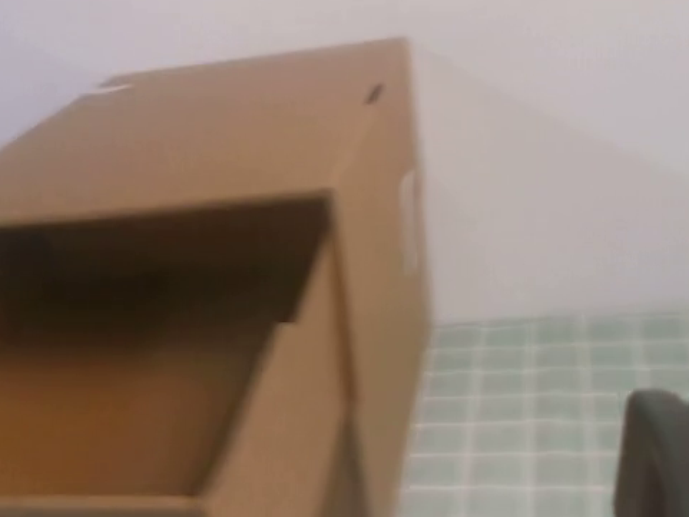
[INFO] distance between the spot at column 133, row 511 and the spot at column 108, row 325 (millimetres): 334
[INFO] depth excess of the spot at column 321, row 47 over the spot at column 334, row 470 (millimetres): 235
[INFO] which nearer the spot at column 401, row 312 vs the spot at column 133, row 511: spot at column 133, row 511
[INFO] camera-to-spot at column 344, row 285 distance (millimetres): 495
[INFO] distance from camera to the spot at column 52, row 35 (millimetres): 795
